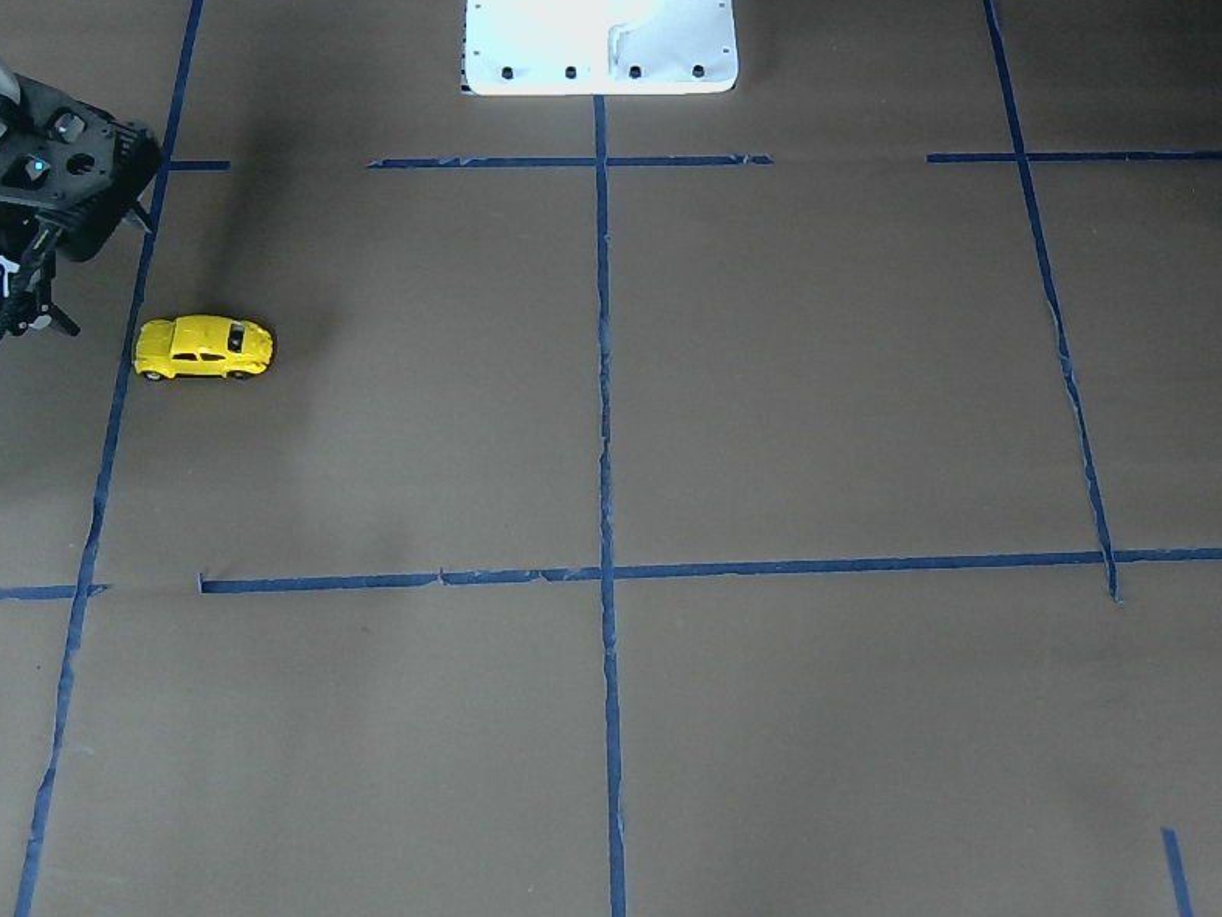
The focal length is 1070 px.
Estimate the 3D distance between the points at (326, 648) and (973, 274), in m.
0.630
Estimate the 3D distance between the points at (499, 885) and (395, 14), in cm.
81.2
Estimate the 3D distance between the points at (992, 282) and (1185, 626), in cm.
33.3
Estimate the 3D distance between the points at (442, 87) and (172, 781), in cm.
64.7
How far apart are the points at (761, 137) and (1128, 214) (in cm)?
35.0
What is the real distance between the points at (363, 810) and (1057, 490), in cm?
58.9
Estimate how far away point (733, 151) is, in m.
1.009
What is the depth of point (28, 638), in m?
0.795
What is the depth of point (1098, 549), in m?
0.860
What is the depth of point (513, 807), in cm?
76.0
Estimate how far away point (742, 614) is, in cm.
82.2
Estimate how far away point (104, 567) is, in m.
0.816
